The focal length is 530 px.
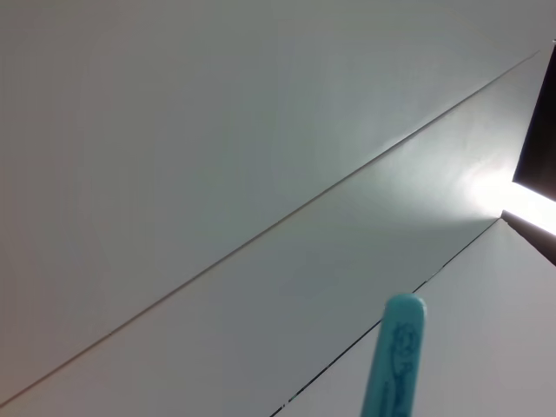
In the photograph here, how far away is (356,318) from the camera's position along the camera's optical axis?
0.88 metres

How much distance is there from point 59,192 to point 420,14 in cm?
40.6

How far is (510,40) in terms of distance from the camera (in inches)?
28.72

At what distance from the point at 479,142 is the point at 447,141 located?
113mm

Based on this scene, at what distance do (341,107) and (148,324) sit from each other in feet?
0.99

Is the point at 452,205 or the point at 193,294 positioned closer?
the point at 193,294

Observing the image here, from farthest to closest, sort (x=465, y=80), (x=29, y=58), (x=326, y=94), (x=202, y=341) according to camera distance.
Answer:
(x=465, y=80)
(x=202, y=341)
(x=326, y=94)
(x=29, y=58)

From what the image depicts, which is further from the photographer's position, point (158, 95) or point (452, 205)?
point (452, 205)

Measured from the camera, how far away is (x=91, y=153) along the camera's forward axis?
39.3cm

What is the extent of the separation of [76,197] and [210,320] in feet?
0.84

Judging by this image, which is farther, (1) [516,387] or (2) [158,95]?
(1) [516,387]

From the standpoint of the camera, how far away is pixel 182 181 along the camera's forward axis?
0.47m

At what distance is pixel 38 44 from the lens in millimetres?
329

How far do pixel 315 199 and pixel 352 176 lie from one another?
60mm

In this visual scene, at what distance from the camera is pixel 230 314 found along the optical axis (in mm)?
627

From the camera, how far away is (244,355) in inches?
27.50

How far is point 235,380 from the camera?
717mm

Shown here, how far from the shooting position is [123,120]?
0.40m

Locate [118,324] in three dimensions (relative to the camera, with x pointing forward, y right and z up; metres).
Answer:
(0.507, -0.146, -0.109)

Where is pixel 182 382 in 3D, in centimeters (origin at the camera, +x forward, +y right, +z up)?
(63.3, -10.6, -20.5)

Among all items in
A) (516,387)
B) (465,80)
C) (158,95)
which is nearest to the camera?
(158,95)

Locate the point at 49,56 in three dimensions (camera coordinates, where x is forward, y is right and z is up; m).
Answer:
(0.337, -0.140, 0.097)

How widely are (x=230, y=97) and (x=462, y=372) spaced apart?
2.220ft
